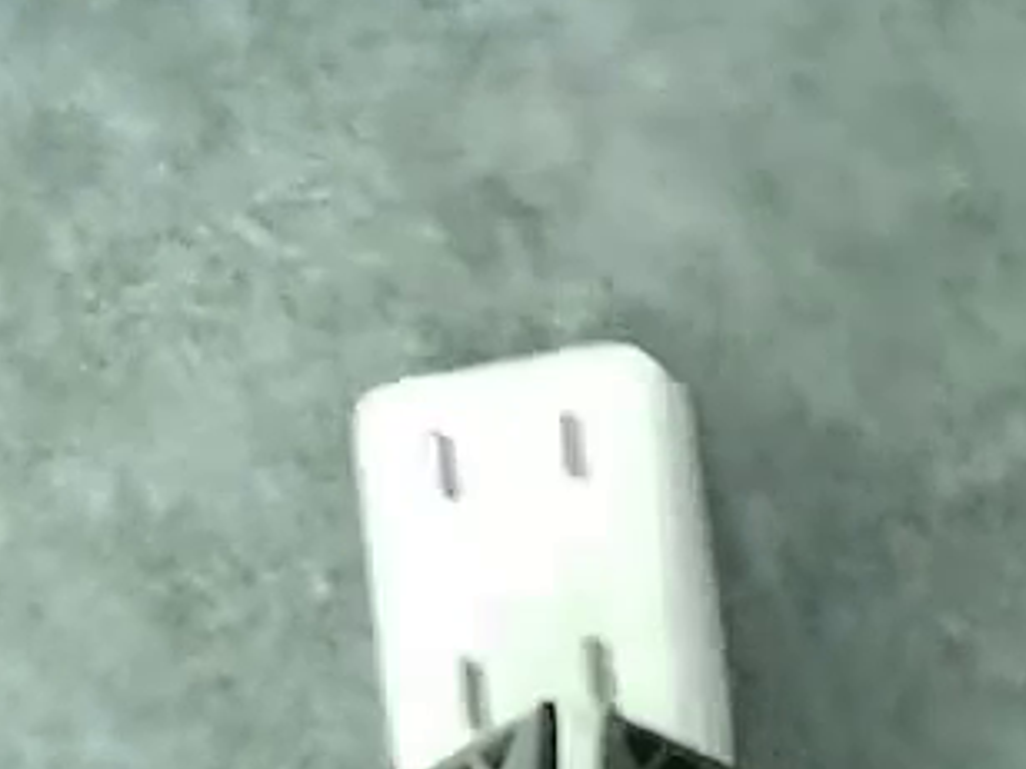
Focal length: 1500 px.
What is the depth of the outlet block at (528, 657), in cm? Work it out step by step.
Real span ~ 3.0 cm
Endpoints: (382, 674), (719, 635)
Apparent span = sqrt((719 - 382)**2 + (674 - 635)**2) = 339 px
Distance from the camera = focal length * real span / apparent span = 1500 * 3.0 / 339 = 13.3 cm
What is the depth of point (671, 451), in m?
0.14
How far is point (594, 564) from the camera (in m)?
0.13
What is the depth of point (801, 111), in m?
0.17
